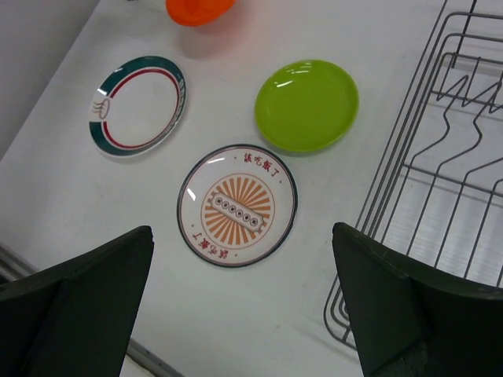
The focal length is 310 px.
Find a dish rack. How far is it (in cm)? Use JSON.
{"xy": [434, 203], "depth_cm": 38.1}
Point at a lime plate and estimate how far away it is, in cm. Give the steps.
Location: (306, 105)
Edge pixels: (255, 106), (357, 106)
Size in the image = 357 - 255 = 102 px
Physical size ≈ 15.1 cm
Depth = focal length · physical size / size in the image = 310 · 15.1 / 102 = 45.9 cm
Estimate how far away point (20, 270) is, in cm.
53.3
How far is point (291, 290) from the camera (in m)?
0.399
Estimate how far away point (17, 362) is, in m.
0.066
